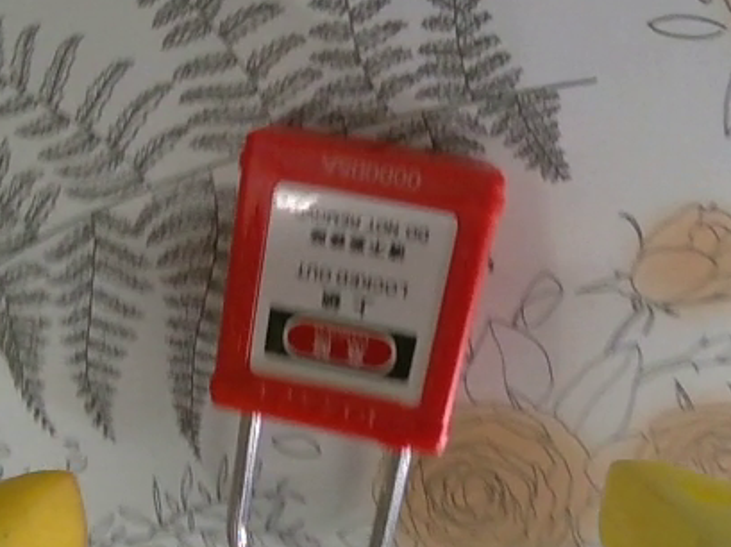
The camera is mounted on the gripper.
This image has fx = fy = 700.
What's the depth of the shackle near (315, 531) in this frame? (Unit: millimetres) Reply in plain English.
Roughly 140 mm from the viewpoint.
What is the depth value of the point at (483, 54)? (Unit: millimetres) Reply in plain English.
112 mm from the camera.
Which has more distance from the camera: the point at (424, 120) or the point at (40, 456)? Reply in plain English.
The point at (40, 456).
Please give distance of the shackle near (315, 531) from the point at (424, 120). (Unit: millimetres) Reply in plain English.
83 mm or so.
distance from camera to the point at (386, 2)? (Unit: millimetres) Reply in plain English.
I'd estimate 111 mm.
